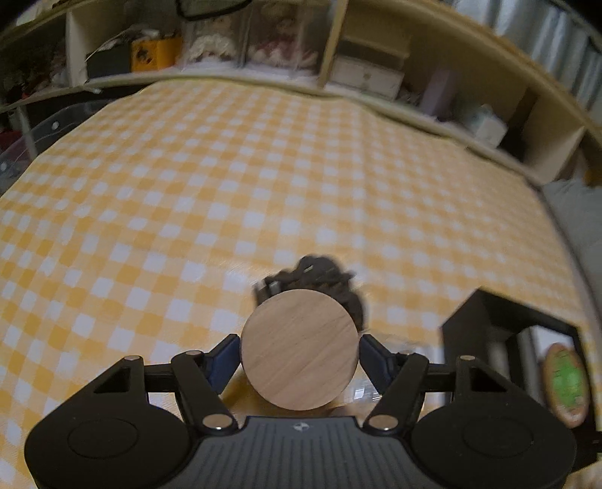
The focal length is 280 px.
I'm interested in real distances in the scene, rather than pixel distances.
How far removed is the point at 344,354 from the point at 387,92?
0.66m

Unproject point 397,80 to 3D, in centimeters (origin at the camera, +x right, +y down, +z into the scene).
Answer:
(23.1, -46.1, 52.0)

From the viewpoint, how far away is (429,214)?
14.00 inches

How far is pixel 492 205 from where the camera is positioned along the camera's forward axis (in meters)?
0.41

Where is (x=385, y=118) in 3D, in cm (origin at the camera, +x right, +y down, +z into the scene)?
(18.3, -33.6, 51.6)

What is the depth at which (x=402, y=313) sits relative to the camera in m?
0.26

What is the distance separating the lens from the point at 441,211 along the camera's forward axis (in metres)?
0.36

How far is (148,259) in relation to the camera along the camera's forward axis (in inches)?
8.98

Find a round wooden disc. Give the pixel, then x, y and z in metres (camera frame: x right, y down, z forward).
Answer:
(300, 347), at (0.000, 0.035, 0.130)

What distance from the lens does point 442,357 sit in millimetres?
236

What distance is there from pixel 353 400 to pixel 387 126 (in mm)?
498

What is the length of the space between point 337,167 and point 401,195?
3.82 inches

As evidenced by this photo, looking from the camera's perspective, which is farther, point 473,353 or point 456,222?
point 456,222

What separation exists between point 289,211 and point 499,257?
0.31 m

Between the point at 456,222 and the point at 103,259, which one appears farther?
the point at 456,222

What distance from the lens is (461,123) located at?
601 mm

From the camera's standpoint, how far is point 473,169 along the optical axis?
466mm

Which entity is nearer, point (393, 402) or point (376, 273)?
point (393, 402)
